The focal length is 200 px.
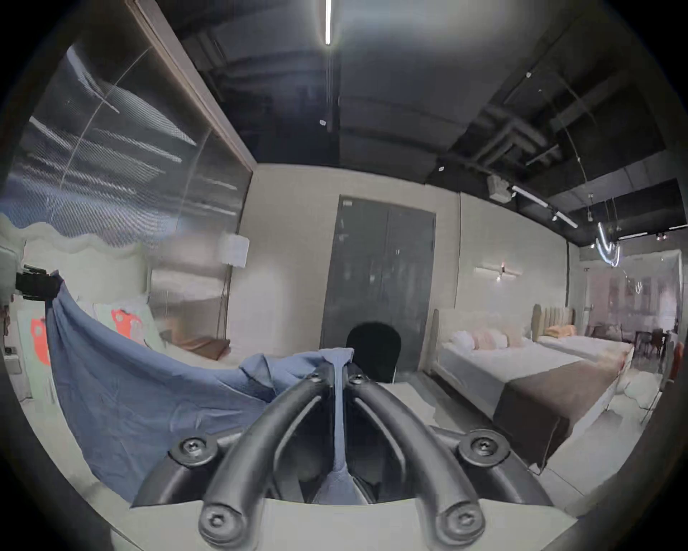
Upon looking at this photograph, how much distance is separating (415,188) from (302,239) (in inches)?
72.31

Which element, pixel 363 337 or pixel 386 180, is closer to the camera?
pixel 363 337

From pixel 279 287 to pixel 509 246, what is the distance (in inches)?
149.93

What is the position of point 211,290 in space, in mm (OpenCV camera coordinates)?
(-1613, 169, 2145)

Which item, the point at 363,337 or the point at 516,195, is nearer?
the point at 363,337

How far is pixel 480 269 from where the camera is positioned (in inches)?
107.99

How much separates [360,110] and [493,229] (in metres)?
2.77

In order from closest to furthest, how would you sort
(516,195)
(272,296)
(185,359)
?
(185,359) < (272,296) < (516,195)

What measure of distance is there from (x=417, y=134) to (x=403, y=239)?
1404 millimetres

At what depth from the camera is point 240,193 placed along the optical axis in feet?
8.27

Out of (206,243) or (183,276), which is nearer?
(183,276)

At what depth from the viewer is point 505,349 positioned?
204.4 centimetres

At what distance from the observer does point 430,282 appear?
2.72m

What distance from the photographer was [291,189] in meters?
2.70

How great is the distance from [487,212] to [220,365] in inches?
157.20

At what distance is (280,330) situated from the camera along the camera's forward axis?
256.6 cm

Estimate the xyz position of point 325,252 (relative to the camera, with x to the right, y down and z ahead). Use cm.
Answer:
(-24.0, -31.7, 266.6)

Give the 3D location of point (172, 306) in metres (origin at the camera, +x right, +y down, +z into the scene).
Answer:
(-1.607, 0.281, 1.450)

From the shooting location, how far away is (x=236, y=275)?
257.9 centimetres

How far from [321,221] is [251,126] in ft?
7.81

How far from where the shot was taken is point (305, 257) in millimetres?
2651

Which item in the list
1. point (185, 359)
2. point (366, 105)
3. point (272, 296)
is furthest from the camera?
point (272, 296)

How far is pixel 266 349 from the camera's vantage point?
8.303 feet
